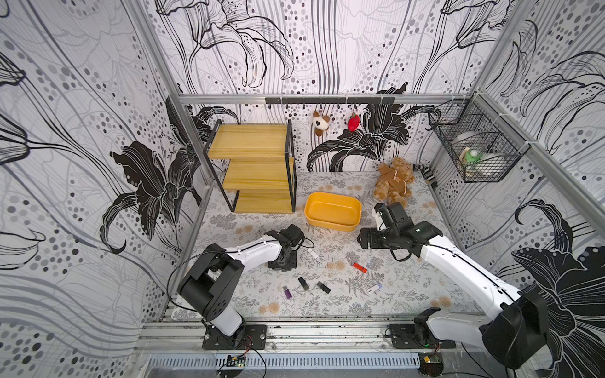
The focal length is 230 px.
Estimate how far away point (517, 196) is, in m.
0.758
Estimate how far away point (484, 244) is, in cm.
90.0
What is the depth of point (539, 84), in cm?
68.5
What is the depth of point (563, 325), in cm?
61.2
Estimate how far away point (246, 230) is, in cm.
102.0
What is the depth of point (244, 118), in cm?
103.0
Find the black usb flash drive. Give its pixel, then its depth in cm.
(305, 285), 85.9 cm
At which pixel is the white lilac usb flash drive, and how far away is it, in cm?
(378, 286), 85.0 cm
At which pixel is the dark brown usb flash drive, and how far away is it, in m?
(327, 290), 0.850 m
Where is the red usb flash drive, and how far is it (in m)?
(357, 266), 0.912 m
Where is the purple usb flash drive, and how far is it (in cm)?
(288, 293), 84.5 cm
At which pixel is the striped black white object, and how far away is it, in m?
(426, 171), 1.233 m
